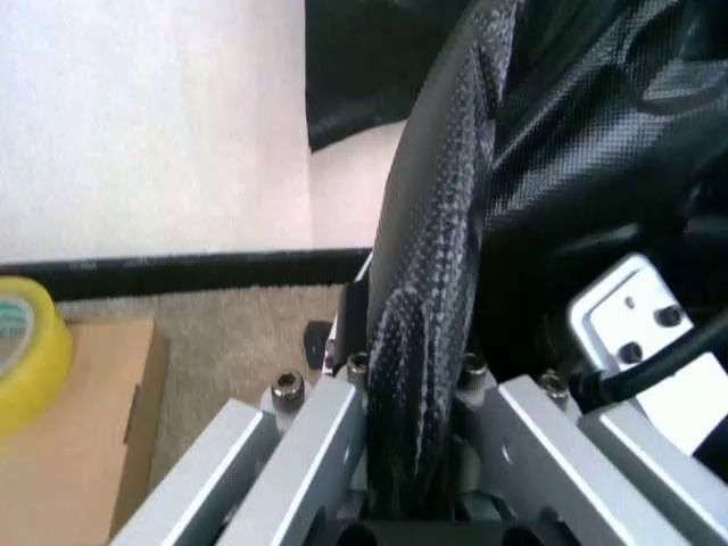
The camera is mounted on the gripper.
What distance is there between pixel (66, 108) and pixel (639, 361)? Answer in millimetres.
483mm
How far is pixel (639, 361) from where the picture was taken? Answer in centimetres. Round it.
11cm
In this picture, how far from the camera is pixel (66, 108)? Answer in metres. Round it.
0.37m
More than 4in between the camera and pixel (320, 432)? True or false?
False
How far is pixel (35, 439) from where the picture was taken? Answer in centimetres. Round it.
34cm
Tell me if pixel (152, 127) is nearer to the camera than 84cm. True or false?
True
